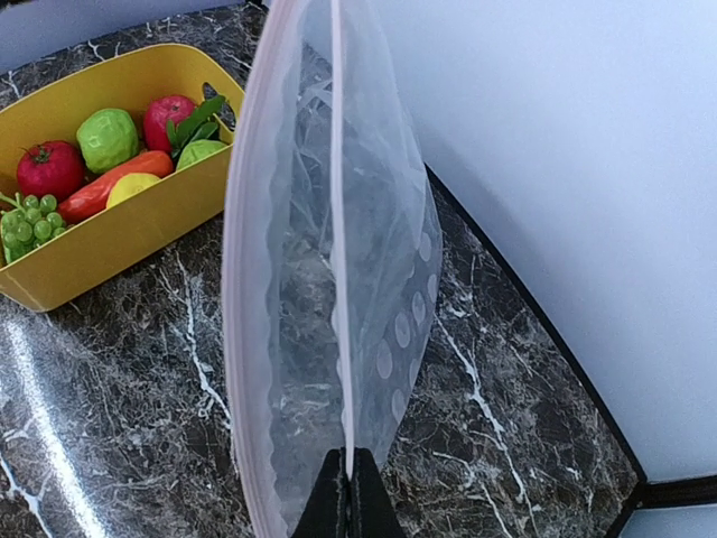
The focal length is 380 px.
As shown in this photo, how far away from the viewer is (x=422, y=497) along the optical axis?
0.320m

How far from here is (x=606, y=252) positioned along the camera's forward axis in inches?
14.64

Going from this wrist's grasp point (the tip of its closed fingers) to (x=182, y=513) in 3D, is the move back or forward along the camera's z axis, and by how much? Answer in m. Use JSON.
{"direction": "forward", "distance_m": 0.170}

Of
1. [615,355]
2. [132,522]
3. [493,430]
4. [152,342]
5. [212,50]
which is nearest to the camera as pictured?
[132,522]

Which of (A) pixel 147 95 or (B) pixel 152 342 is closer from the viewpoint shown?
(B) pixel 152 342

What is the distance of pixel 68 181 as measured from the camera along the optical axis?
1.082 ft

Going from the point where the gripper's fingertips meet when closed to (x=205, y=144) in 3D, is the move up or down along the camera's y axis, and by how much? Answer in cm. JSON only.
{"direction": "up", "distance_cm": 18.3}

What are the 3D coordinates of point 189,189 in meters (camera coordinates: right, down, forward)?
(-0.139, -0.070, 0.314)

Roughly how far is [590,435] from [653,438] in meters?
0.111

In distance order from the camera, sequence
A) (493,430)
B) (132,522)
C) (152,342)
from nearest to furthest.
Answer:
1. (132,522)
2. (152,342)
3. (493,430)

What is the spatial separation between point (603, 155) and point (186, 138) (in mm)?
451

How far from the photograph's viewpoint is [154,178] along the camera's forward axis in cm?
35.0

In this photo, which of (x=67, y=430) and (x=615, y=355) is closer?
(x=67, y=430)

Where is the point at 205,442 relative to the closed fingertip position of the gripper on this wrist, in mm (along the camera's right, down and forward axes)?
(-126, 100, 206)

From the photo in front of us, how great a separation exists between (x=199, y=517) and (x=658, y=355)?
519 millimetres

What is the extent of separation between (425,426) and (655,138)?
0.371 m

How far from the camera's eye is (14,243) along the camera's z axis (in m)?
0.272

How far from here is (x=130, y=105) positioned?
1.257ft

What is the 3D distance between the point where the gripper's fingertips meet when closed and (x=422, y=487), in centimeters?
29.0

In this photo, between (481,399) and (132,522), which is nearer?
(132,522)

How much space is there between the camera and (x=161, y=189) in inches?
11.16

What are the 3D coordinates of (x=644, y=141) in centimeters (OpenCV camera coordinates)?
(29.4, -12.7, 28.8)

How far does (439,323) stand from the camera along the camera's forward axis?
1.357 ft

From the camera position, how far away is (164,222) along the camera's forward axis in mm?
325

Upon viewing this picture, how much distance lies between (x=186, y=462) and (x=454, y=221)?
0.417 m

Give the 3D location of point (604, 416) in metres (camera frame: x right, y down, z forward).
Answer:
(0.352, 0.201, 0.420)

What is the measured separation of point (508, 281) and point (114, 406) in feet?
1.530
